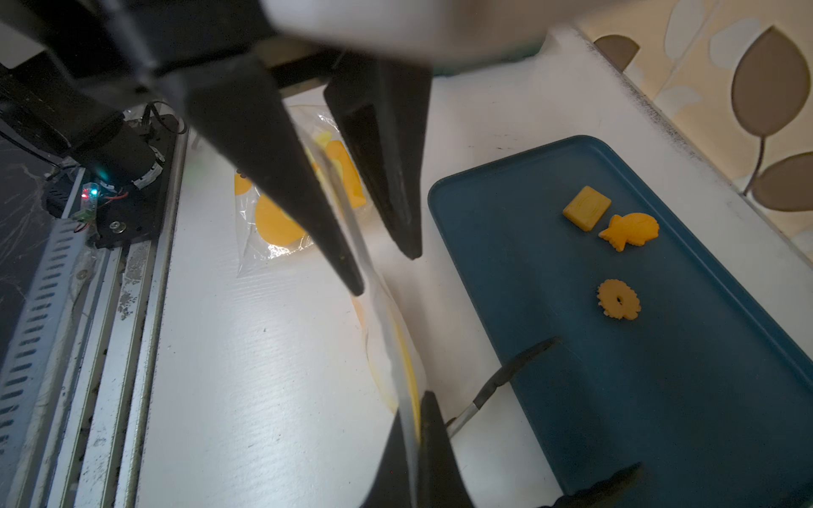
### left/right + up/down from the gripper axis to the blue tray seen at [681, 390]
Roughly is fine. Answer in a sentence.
The alignment correction needed for the blue tray seen at [681, 390] in gripper coordinates is 0.24 m right and 0.14 m down.

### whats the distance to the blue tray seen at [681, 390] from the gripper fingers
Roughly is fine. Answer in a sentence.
The distance from the fingertips to the blue tray is 0.30 m.

